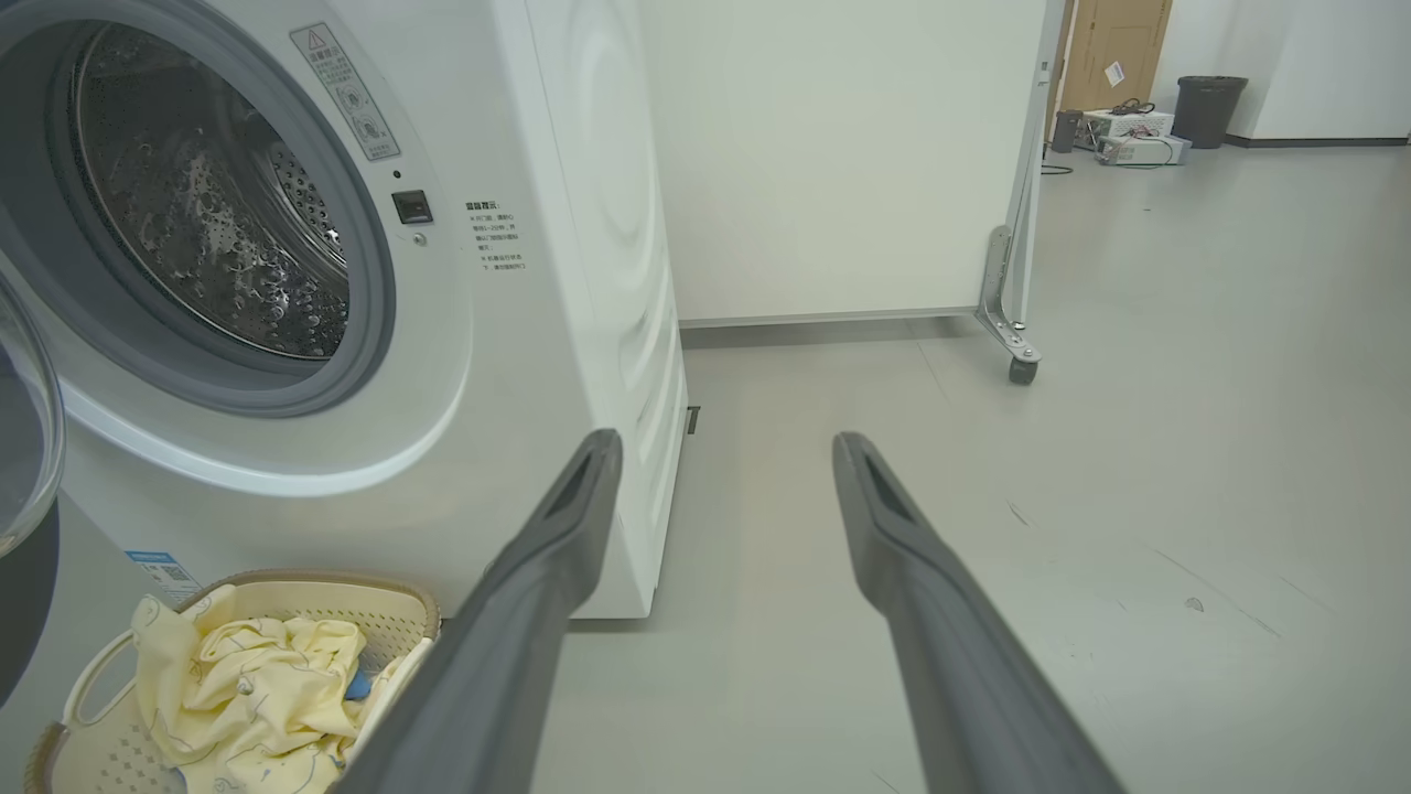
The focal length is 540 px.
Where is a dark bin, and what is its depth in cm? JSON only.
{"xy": [1207, 100], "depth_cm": 208.8}
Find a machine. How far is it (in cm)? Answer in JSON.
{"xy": [404, 296], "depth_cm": 36.5}
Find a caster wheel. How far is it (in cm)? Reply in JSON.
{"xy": [1021, 367], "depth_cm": 83.8}
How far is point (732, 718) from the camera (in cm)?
46.7
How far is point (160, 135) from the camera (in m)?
0.483
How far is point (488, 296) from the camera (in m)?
0.342
